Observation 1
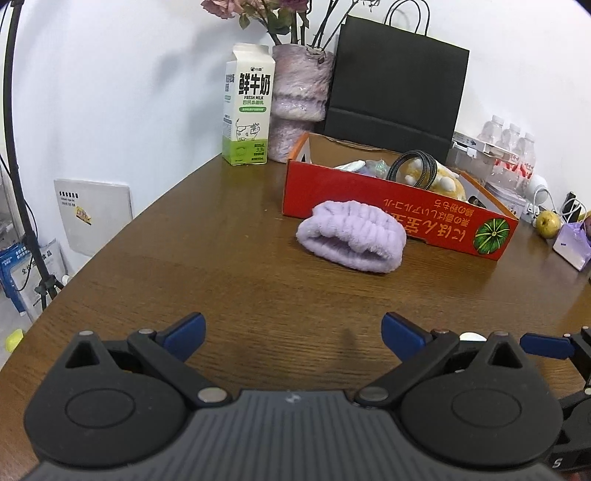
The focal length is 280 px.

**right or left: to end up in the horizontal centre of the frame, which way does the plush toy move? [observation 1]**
Left.

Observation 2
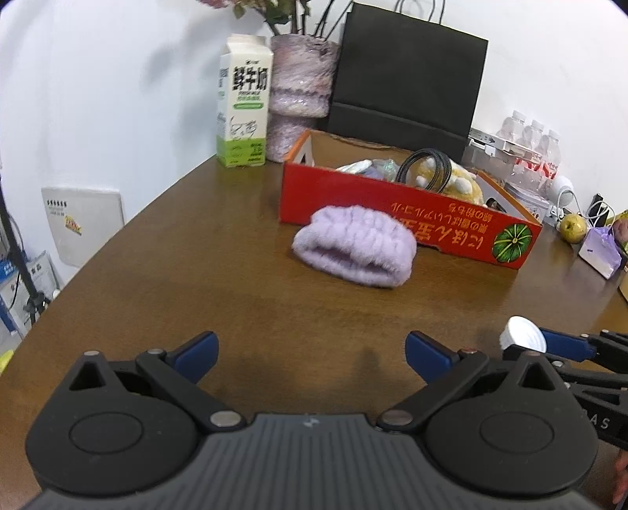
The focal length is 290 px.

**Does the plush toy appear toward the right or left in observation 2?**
Right.

